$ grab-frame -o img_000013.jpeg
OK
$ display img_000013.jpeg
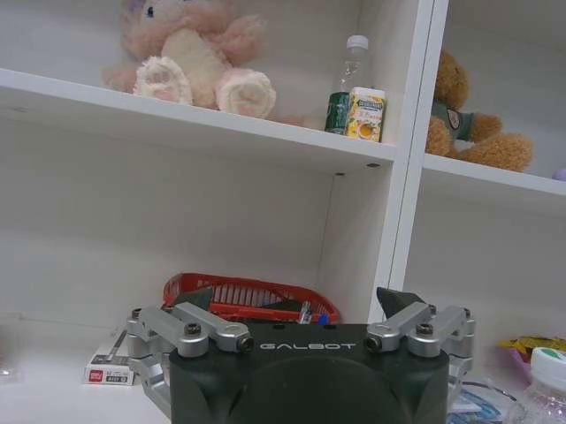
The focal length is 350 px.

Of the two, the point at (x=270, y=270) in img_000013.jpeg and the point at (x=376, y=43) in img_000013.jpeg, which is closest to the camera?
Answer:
The closer one is the point at (x=376, y=43) in img_000013.jpeg.
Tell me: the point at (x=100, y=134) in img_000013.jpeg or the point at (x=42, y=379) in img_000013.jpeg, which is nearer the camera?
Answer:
It looks like the point at (x=42, y=379) in img_000013.jpeg is nearer.
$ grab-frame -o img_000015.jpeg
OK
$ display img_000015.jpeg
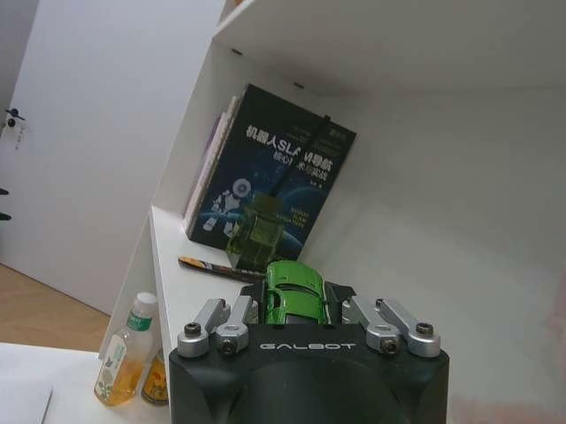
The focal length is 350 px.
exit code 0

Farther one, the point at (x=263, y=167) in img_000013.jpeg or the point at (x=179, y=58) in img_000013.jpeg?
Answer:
The point at (x=263, y=167) in img_000013.jpeg is further away.
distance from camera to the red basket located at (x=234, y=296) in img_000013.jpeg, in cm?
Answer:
The red basket located at (x=234, y=296) in img_000013.jpeg sits about 62.0 cm away.
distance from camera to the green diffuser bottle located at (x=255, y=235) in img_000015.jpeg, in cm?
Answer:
Roughly 48.3 cm from the viewpoint.
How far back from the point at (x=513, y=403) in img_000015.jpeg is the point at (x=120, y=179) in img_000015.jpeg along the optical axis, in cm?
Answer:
Looks like 183.8 cm.
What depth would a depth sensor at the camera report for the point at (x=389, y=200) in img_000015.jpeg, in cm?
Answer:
Approximately 44.8 cm.
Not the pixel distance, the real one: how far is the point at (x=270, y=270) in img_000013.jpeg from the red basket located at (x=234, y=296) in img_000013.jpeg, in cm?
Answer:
The distance is about 7.8 cm.
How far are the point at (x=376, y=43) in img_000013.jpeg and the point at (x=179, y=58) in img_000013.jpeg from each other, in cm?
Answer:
roughly 30.1 cm
